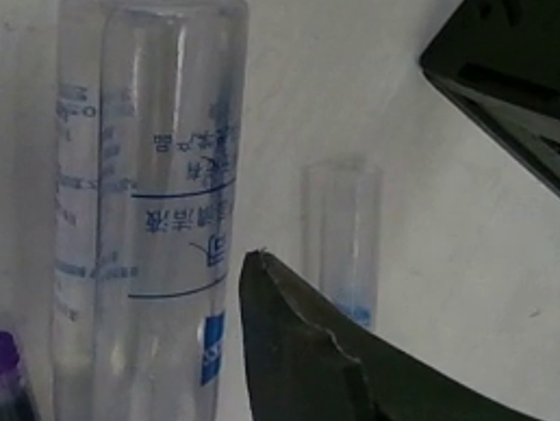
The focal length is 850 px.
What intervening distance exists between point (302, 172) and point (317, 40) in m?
0.027

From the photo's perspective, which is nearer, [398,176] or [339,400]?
[339,400]

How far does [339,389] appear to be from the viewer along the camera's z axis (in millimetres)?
88

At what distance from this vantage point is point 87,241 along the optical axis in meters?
0.144

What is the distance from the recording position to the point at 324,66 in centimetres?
17.2

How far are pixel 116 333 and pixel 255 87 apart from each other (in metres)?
0.055

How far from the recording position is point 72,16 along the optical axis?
0.472 feet

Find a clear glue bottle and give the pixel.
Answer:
[142,268]

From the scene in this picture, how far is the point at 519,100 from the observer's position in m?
0.151

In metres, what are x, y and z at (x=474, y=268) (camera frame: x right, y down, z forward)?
(0.043, 0.013, 0.203)

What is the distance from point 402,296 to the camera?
0.652ft

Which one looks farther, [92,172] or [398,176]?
[398,176]

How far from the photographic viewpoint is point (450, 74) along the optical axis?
169 millimetres

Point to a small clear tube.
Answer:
[348,244]

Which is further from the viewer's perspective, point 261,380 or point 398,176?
point 398,176

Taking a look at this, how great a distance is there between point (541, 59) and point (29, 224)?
3.79 inches

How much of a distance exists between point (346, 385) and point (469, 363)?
0.130 m

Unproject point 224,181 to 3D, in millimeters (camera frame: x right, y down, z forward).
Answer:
(-10, -5, 146)

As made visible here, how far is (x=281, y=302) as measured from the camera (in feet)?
0.382
